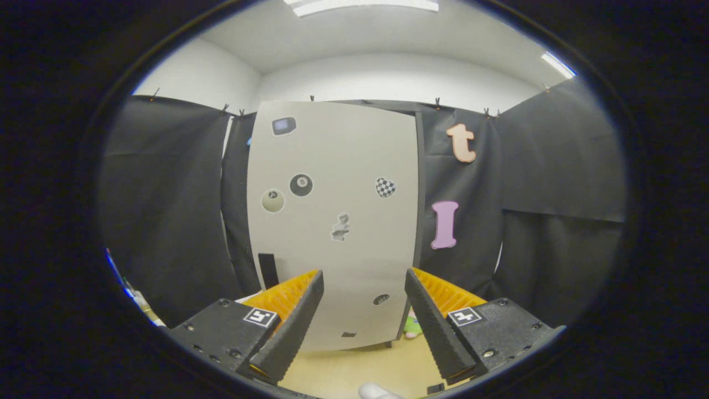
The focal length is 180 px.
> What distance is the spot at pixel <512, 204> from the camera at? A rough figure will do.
around 755 mm
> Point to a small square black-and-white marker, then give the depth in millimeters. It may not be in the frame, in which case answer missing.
<261, 317>, 57 mm
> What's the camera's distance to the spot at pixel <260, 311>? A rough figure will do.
around 63 mm
